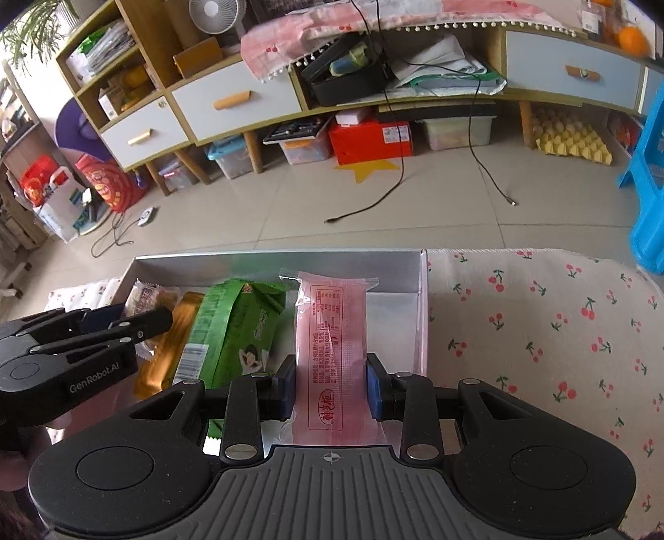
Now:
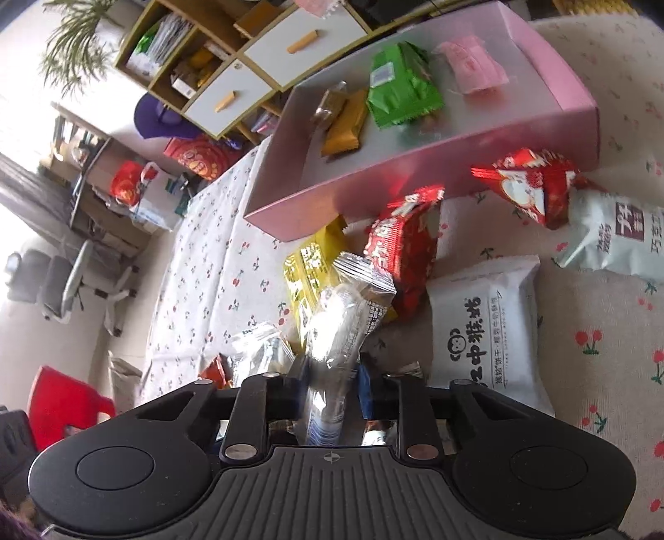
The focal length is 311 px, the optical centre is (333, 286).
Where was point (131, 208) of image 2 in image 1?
[34, 208]
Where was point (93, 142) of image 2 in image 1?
[25, 118]
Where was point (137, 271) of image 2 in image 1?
[29, 269]
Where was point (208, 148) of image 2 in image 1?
[116, 174]
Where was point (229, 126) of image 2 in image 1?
[139, 162]
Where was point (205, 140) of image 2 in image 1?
[115, 165]
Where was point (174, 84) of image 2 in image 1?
[101, 100]
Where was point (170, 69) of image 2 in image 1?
[104, 80]
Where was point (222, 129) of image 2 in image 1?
[132, 163]
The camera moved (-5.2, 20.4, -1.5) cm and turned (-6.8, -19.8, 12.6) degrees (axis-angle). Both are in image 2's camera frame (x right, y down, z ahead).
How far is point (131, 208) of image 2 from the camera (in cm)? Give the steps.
Same point in image 1: (34, 208)
Lens distortion: too large to triangulate
Depth by eye ≈ 150.5 cm
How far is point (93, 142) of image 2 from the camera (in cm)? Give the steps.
Same point in image 1: (25, 118)
Lens distortion: too large to triangulate
Depth by eye ≈ 141.7 cm
